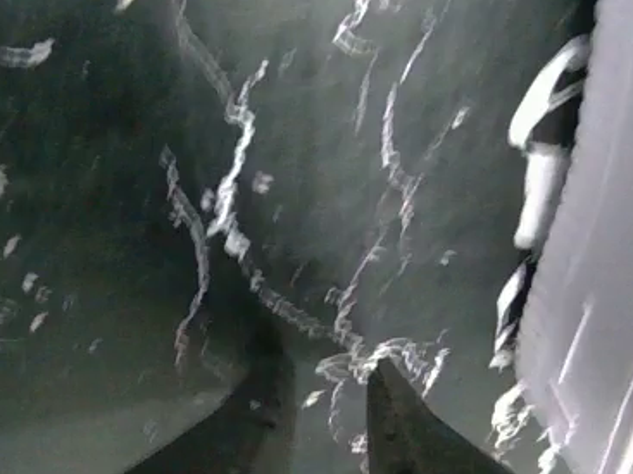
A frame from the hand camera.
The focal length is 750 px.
Let me know the depth of the spot at (625,71). Round it. Use a full sentence. Answer: The distance from the camera to the spot at (625,71) comes out to 11 centimeters.
Report the depth value at the spot at (611,424). Round it. Use a full sentence. Answer: Looking through the camera, the spot at (611,424) is about 13 centimeters away.
Estimate depth: the spot at (12,66). Round it. Tell me briefly. Answer: The spot at (12,66) is at a depth of 9 centimeters.
